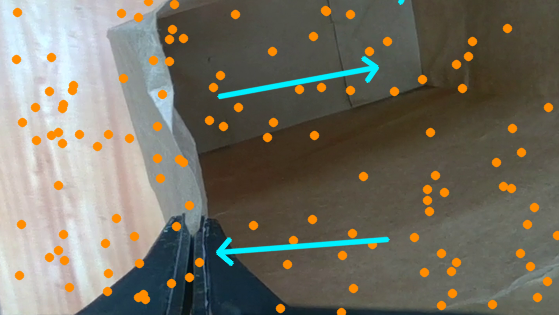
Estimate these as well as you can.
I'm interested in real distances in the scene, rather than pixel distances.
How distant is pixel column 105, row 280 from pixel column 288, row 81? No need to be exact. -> approx. 0.24 metres
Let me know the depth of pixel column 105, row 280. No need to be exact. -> approx. 0.42 metres
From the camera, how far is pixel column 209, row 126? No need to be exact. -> approx. 0.44 metres
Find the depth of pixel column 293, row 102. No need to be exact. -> approx. 0.46 metres
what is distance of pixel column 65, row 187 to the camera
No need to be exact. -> approx. 0.41 metres
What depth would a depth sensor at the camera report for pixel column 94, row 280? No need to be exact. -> approx. 0.41 metres
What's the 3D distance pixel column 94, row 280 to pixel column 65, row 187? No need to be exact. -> approx. 0.08 metres
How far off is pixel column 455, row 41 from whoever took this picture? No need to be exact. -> approx. 0.43 metres
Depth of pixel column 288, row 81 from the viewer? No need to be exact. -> approx. 0.45 metres
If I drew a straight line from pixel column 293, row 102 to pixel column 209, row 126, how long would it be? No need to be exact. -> approx. 0.08 metres
